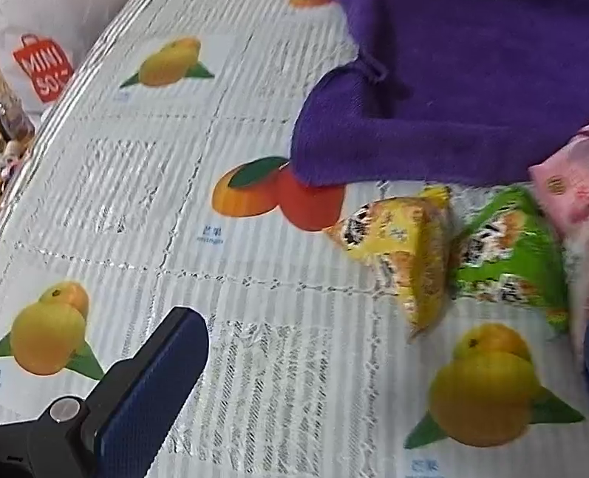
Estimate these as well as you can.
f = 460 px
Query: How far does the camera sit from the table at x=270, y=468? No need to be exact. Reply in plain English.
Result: The table at x=270, y=468 appears at a camera distance of 19 centimeters.
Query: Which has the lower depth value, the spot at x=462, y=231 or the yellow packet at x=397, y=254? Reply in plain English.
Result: Depth-wise, of the spot at x=462, y=231 and the yellow packet at x=397, y=254, the nearer is the yellow packet at x=397, y=254.
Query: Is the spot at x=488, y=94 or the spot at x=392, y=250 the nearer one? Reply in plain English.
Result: The spot at x=488, y=94 and the spot at x=392, y=250 differ in depth, and the closer of them is the spot at x=392, y=250.
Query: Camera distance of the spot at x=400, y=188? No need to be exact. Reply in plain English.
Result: The camera sees the spot at x=400, y=188 at a depth of 26 centimeters.
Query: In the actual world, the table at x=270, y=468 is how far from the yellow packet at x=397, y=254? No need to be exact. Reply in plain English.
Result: Straight-line distance, the table at x=270, y=468 to the yellow packet at x=397, y=254: 12 centimeters.
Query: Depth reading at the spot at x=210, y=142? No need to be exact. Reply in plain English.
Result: The z-distance from the camera to the spot at x=210, y=142 is 31 centimeters.
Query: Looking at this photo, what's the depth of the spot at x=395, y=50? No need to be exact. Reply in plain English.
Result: From the lens, the spot at x=395, y=50 is about 33 centimeters away.
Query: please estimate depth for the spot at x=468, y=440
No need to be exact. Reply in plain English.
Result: The distance between the lens and the spot at x=468, y=440 is 18 centimeters.
